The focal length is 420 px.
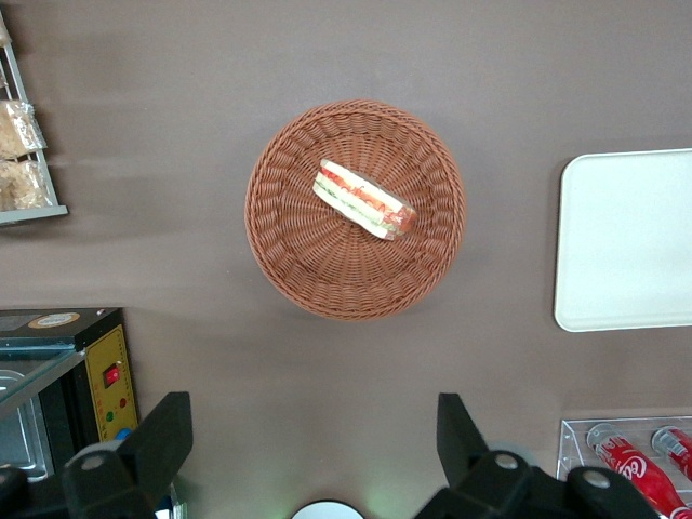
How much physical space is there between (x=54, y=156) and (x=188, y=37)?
25.6 centimetres

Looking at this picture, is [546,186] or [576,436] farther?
[576,436]

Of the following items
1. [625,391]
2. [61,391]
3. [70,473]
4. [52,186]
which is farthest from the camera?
[625,391]

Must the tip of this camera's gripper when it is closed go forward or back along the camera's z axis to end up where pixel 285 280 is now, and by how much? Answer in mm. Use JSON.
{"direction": "forward", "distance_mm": 425}

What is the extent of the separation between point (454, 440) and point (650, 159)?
0.65 m

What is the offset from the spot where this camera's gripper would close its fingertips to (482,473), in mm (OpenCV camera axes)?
(44, -2, -63)

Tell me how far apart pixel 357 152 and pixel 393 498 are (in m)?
0.58

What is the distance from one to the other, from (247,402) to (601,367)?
0.57m

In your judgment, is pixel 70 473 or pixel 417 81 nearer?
pixel 70 473

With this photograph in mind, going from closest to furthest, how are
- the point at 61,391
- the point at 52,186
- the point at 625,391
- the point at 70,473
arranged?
the point at 70,473 → the point at 61,391 → the point at 52,186 → the point at 625,391

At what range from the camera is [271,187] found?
574 millimetres

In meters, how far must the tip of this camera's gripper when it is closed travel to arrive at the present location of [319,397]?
0.54

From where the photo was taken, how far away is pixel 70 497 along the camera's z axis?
92mm

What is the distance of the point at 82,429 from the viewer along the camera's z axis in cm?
55.7

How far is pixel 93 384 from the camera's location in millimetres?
567

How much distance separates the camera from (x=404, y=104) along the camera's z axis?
1.892 ft

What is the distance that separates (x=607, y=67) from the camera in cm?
56.5

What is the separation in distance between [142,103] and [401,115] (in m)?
0.36

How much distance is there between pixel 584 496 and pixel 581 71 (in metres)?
0.63

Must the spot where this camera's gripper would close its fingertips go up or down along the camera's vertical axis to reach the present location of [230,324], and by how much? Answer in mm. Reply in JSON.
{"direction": "down", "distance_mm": 40}

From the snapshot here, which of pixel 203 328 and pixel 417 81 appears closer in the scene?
pixel 417 81

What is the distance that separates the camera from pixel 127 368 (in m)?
0.65

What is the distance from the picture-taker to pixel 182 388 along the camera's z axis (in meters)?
0.68

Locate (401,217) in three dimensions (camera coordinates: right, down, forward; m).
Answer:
(0.062, -0.056, 0.495)

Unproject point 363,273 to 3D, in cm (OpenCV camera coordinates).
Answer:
(2.2, 1.1, 61.8)

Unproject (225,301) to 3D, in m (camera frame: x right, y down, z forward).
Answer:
(-0.189, 0.055, 0.642)

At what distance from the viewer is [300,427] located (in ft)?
2.27
